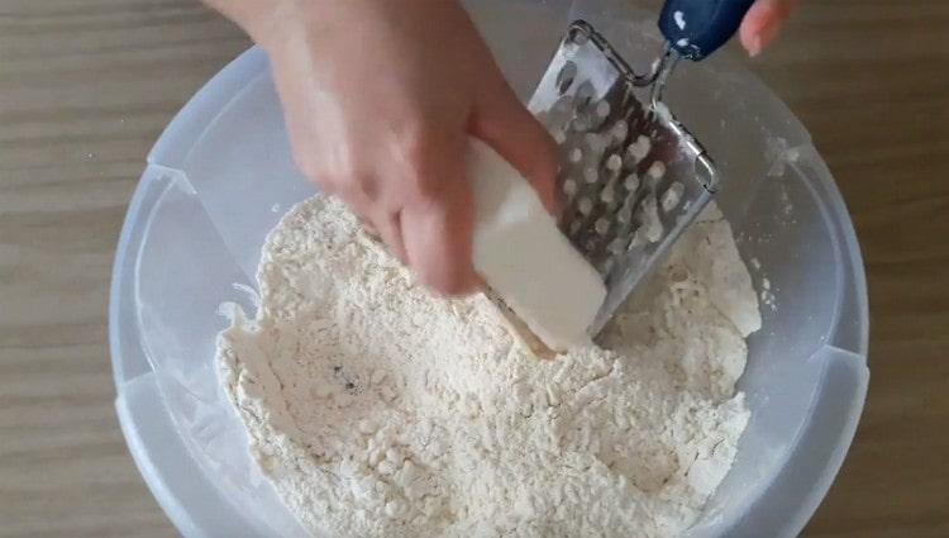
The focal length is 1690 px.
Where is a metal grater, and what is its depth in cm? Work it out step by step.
Location: (619, 161)
Edge pixels: (589, 24), (644, 275)
Apparent size = √((644 − 589)² + (275 − 24)²) = 257 px
Actual size ≈ 11.1 cm
Depth = focal length × actual size / apparent size = 1690 × 11.1 / 257 = 73.0 cm
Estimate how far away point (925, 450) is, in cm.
77.8
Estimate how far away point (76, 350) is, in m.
0.811
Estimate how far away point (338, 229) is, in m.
0.821
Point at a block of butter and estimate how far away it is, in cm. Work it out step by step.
Location: (528, 260)
Edge pixels: (470, 141), (571, 346)
Apparent size = √((571 − 470)² + (346 − 141)²) = 229 px
Actual size ≈ 9.3 cm
Depth = focal length × actual size / apparent size = 1690 × 9.3 / 229 = 68.6 cm
